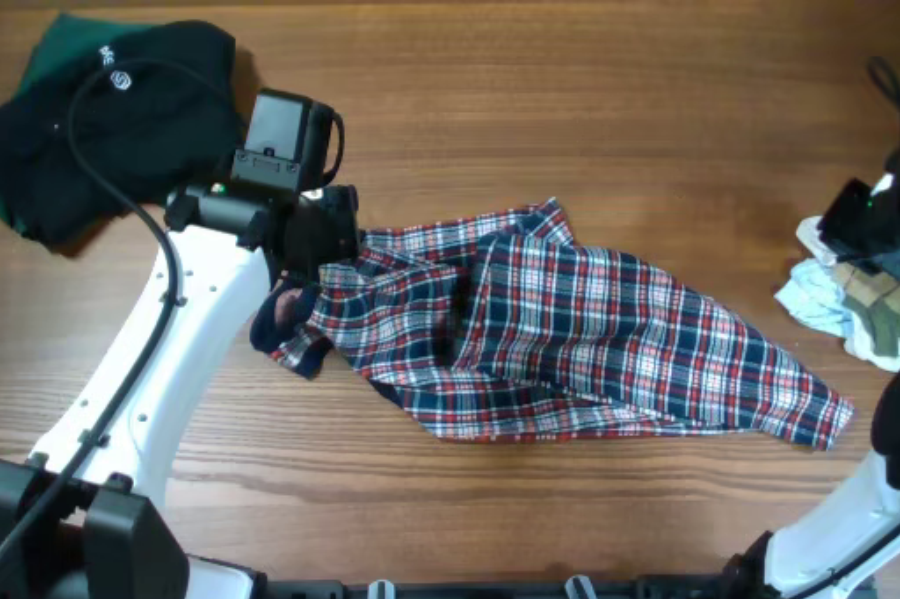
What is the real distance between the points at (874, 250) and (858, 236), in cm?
2.0
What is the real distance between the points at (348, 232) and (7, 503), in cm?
37.5
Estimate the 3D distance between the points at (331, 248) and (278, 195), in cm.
17.9
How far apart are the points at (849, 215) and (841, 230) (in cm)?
1.9
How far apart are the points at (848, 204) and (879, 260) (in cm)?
6.5
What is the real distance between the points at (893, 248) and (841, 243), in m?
0.05
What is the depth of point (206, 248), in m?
0.51
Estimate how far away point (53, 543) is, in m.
0.45
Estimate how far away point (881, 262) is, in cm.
80.6
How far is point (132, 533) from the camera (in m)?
0.40
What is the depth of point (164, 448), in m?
0.45
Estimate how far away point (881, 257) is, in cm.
80.4
